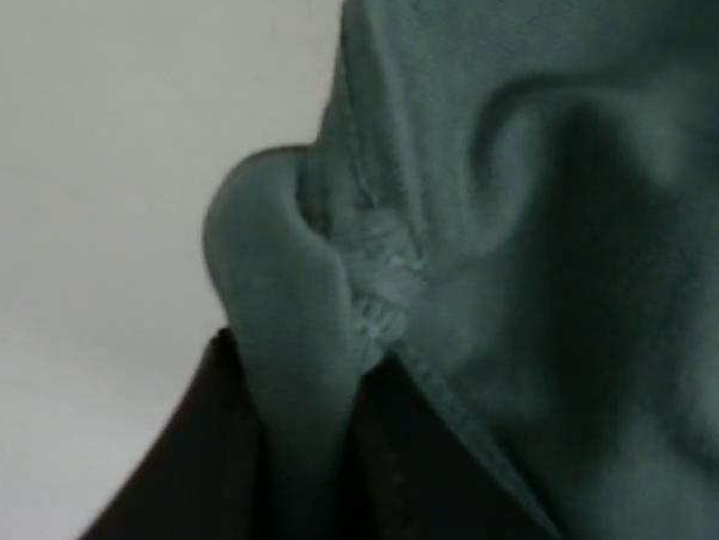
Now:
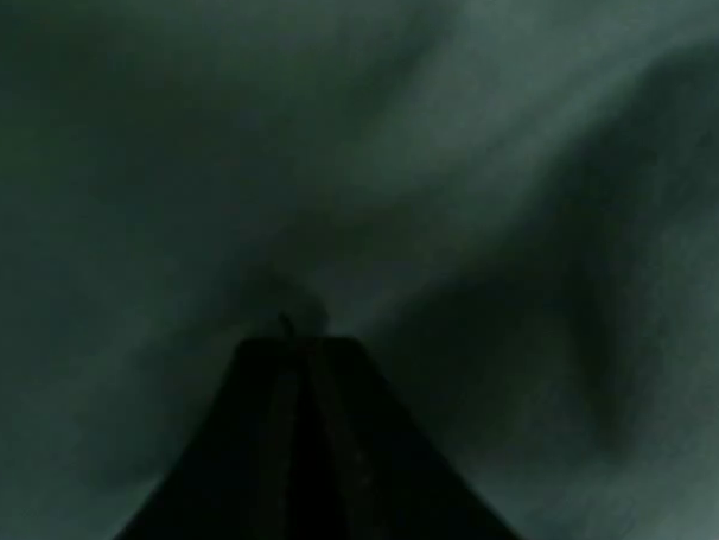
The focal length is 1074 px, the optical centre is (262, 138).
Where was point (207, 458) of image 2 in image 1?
on the gripper
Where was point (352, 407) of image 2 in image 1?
on the gripper
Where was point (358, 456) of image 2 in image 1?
on the gripper
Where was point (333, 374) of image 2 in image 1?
on the gripper
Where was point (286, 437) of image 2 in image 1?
on the gripper
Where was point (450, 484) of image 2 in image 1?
on the gripper
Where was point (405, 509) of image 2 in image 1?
on the gripper
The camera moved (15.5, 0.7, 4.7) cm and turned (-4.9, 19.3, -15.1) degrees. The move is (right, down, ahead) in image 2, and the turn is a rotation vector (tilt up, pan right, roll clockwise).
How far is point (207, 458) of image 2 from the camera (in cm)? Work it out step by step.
In image 1: it moves with the camera, so can't triangulate
Estimated depth: about 8.9 cm
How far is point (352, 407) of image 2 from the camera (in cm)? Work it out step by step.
In image 1: it moves with the camera, so can't triangulate
Estimated depth: about 9.7 cm
